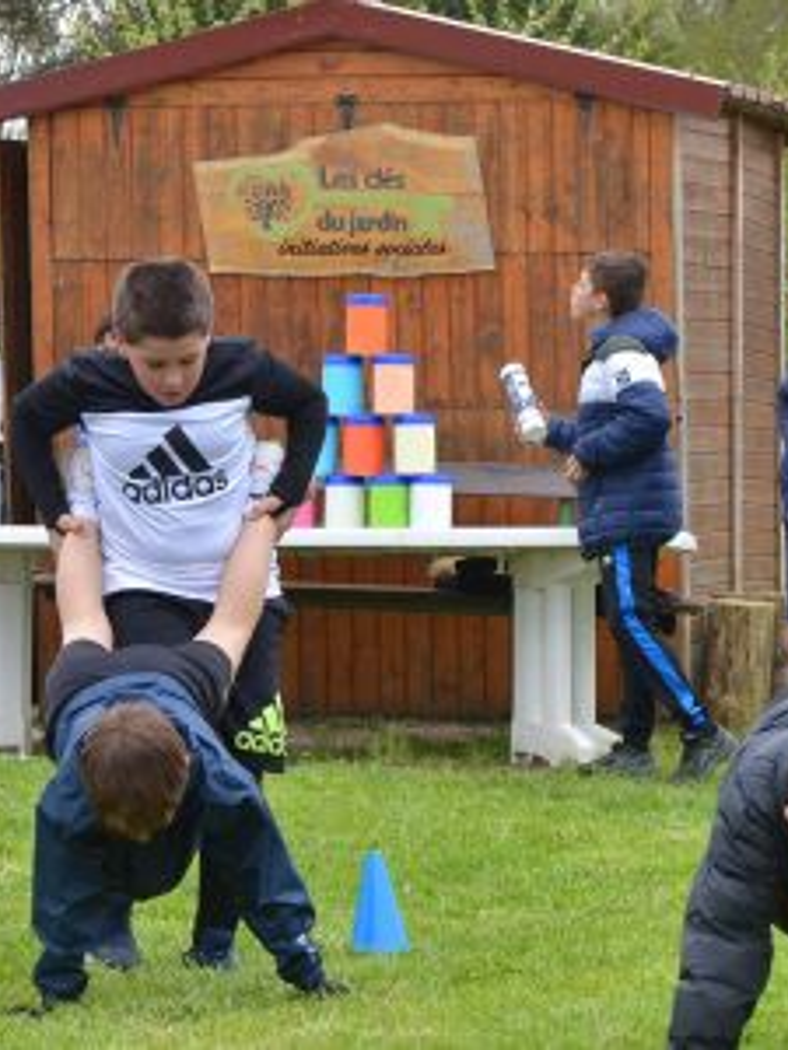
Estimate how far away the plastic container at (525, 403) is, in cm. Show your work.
Edge pixels: (510, 361), (538, 445)
Actual span ≈ 35.0 cm
Span in pixels = √((538 - 510)² + (445 - 361)²) = 89 px
Focal length ≈ 3410 px
Distance from the camera = focal length × actual span / span in pixels = 3410 × 35.0 / 89 = 1341.0 cm
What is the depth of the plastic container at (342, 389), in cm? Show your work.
Edge pixels: (339, 353), (346, 417)
Actual span ≈ 27.8 cm
Span in pixels = √((346 - 339)² + (417 - 353)²) = 64 px
Distance from the camera = focal length × actual span / span in pixels = 3410 × 27.8 / 64 = 1481.2 cm
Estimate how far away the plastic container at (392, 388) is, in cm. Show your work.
Edge pixels: (392, 352), (392, 416)
Actual span ≈ 27.4 cm
Span in pixels = 416 - 352 = 64 px
Distance from the camera = focal length × actual span / span in pixels = 3410 × 27.4 / 64 = 1459.9 cm
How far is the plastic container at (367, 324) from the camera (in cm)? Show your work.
Edge pixels: (366, 291), (366, 357)
Actual span ≈ 28.5 cm
Span in pixels = 357 - 291 = 66 px
Distance from the camera = focal length × actual span / span in pixels = 3410 × 28.5 / 66 = 1472.5 cm
